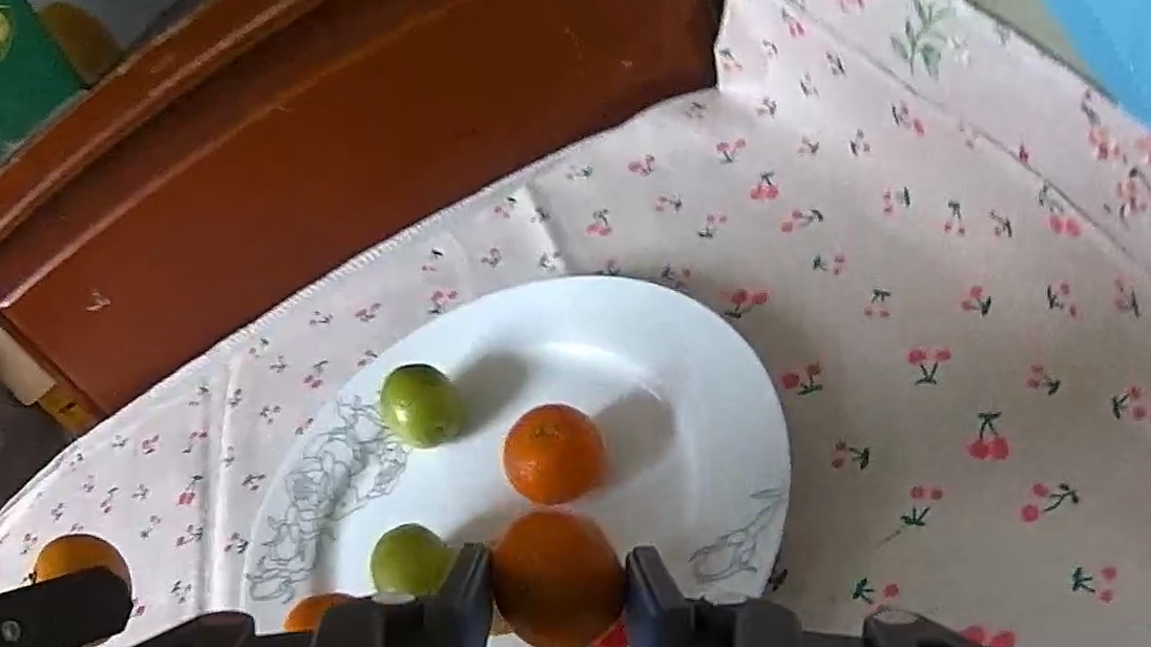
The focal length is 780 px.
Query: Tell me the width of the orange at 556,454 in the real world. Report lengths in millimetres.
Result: The width across the orange at 556,454 works out to 32 mm.
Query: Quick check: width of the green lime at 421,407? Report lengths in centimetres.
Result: The width across the green lime at 421,407 works out to 3.1 cm.
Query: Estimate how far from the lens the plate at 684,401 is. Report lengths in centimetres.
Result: The plate at 684,401 sits 26.3 cm from the camera.
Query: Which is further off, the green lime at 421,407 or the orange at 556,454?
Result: Of the green lime at 421,407 and the orange at 556,454, the one with the larger depth is the green lime.
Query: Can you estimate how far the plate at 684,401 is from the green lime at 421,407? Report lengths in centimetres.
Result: Measured in 3D, the distance from the green lime at 421,407 to the plate at 684,401 is 9.6 cm.
